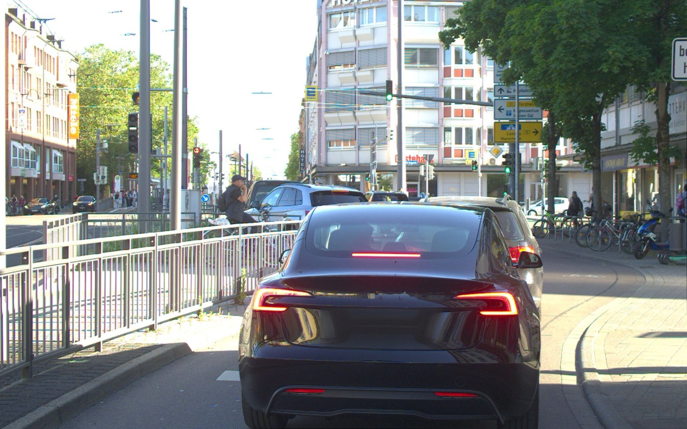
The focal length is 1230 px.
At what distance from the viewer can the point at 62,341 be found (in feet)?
36.2

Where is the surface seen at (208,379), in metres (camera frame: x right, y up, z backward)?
(-1.07, -1.35, -9.86)

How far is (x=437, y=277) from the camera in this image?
22.4 feet

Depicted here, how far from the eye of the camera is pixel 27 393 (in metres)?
8.42

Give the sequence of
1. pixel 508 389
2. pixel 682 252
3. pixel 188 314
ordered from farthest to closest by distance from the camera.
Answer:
1. pixel 682 252
2. pixel 188 314
3. pixel 508 389

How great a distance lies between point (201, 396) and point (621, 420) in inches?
120

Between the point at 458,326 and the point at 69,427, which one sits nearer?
the point at 458,326

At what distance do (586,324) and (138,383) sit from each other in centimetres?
640

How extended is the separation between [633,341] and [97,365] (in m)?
5.70

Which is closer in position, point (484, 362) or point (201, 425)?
point (484, 362)

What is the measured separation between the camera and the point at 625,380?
10013 millimetres

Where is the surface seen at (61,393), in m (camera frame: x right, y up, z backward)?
(-1.94, -1.26, -8.51)

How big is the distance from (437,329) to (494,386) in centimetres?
44

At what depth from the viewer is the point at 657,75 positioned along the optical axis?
2817 centimetres

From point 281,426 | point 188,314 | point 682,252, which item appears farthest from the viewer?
point 682,252

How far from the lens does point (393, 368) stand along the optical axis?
679 centimetres

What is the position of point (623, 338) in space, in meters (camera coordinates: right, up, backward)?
(2.95, -1.33, -12.80)

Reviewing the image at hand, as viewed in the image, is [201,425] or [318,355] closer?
[318,355]

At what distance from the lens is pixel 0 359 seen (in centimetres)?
817

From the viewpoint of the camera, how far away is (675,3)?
101ft

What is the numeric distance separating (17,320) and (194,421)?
4.81 ft

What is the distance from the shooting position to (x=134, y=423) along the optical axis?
26.3 feet

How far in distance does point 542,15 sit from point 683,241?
22.9 ft
